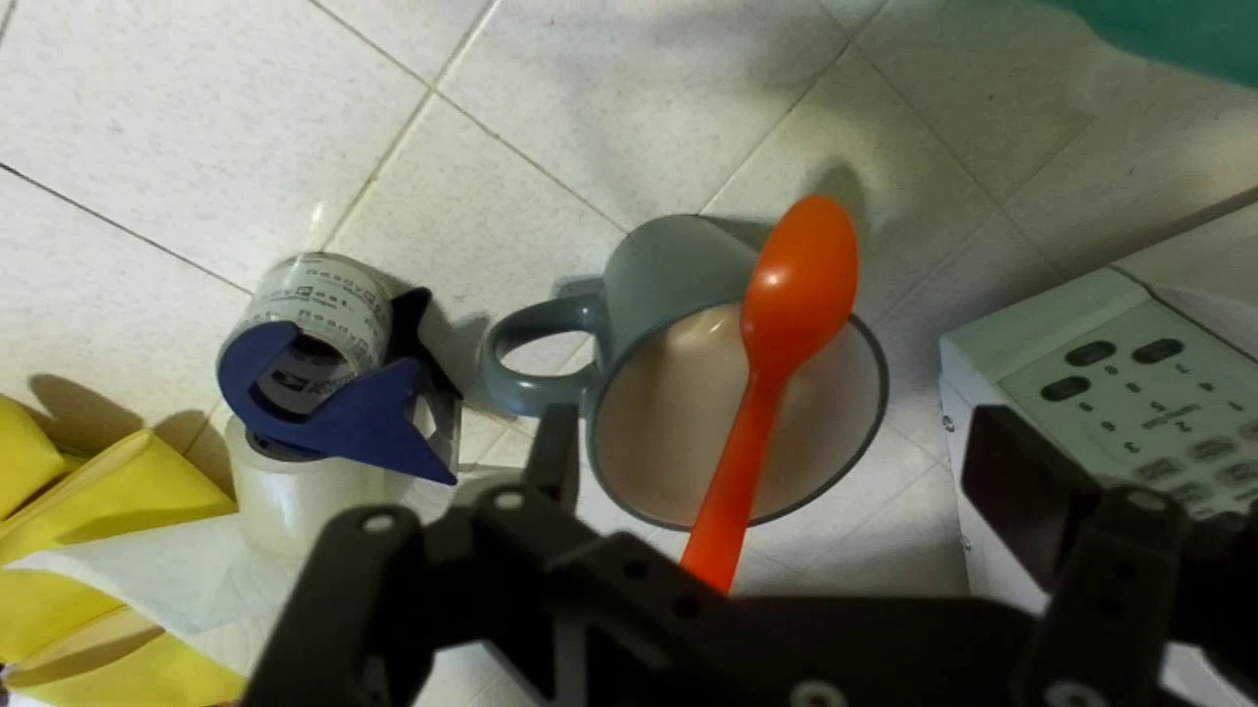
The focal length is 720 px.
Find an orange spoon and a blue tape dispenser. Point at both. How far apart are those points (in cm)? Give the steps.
Orange spoon: at (801, 288), depth ≈ 19.1 cm
Blue tape dispenser: at (334, 381), depth ≈ 27.3 cm
Gap in the image plane ≈ 16.0 cm
Depth gap = 27.3 - 19.1 = 8.2 cm
Total distance = √(gap in the image plane² + depth gap²) = √(16.0² + 8.2²) = 18.0 cm
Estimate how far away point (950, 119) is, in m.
0.289
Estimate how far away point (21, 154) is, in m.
0.239
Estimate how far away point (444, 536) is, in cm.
11.3
